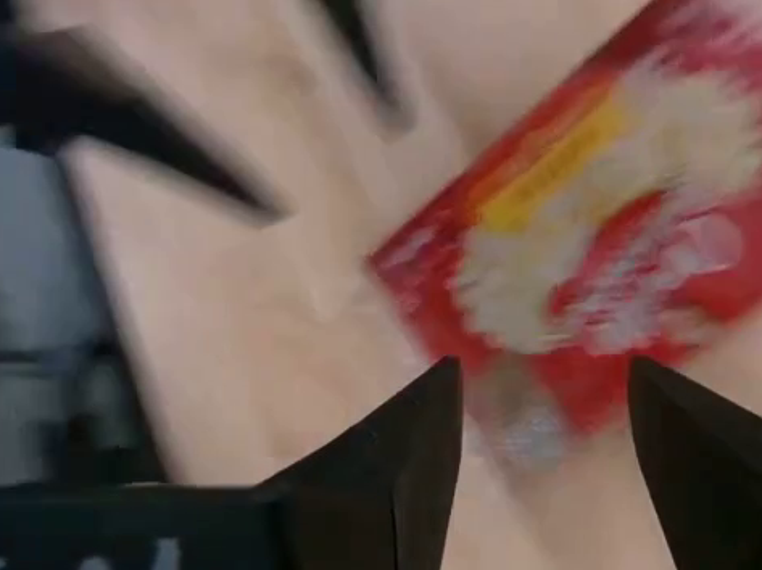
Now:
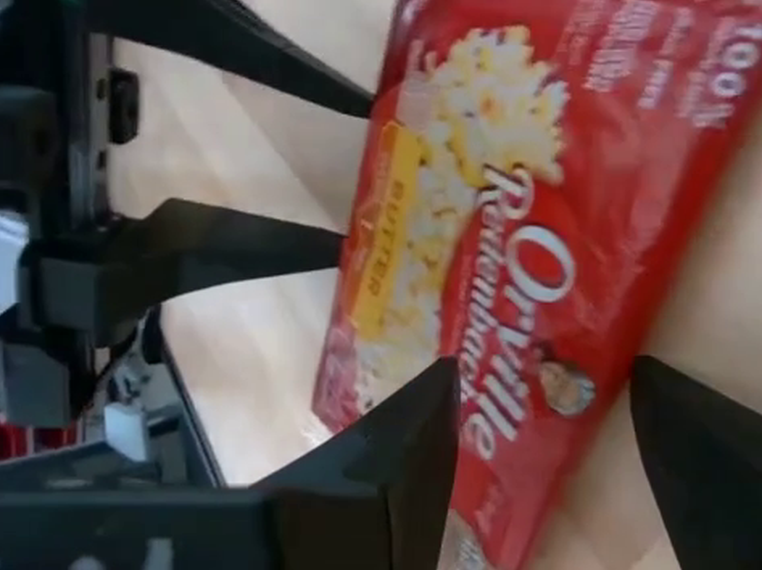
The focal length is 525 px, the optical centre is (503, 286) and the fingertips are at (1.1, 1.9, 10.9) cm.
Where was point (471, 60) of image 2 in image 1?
[709, 92]
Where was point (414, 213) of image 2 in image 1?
[598, 161]
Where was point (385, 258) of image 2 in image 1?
[549, 179]
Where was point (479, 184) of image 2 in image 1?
[668, 174]
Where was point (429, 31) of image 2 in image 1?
[685, 43]
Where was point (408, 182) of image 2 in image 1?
[604, 135]
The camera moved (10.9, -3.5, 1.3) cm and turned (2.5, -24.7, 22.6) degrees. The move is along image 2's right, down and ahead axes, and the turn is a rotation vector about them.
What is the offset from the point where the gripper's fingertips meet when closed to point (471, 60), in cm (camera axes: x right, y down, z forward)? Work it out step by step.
Match in image 1: (709, 92)
Lens distortion: small
Without the rotation = (709, 92) rotated by (-2.5, 24.7, -22.6) degrees = (903, -64)
Parallax in x = 903 - 471 = 432 px
Pixels from centre = 903 - 503 = 400 px
Depth = (focal length * move right - pixels from centre * move ahead) / parallax = (525 * 10.9 - 400 * 1.3) / 432 = (5722.5 - 520) / 432 = 5202.5 / 432 = 12.0 cm
Right of the camera = (x - centre x) * depth / focal length = (471 - 503) * 12.0 / 525 = -0.7 cm
Down from the camera = (y - centre y) * depth / focal length = (60 - 286) * 12.0 / 525 = -5.2 cm
Offset = (right, down, depth) - fingertips = (-0.7, -5.2, 12.0) - (1.1, 1.9, 10.9) = (-1.8, -7.1, 1.1) cm
Is that point where the fingertips would close? no
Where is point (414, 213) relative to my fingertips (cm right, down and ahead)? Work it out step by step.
Match in image 1: (598, 161)
Lens distortion: small
Without the rotation = (598, 161) rotated by (-2.5, 24.7, -22.6) degrees = (794, 86)
Parallax in x = 794 - 414 = 380 px
Pixels from centre = 794 - 503 = 291 px
Depth = (focal length * move right - pixels from centre * move ahead) / parallax = (525 * 10.9 - 291 * 1.3) / 380 = (5722.5 - 378.3) / 380 = 5344.2 / 380 = 14.1 cm
Right of the camera = (x - centre x) * depth / focal length = (414 - 503) * 14.1 / 525 = -2.4 cm
Down from the camera = (y - centre y) * depth / focal length = (213 - 286) * 14.1 / 525 = -2.0 cm
Offset = (right, down, depth) - fingertips = (-2.4, -2.0, 14.1) - (1.1, 1.9, 10.9) = (-3.5, -3.9, 3.2) cm
Is that point where the fingertips would close? no
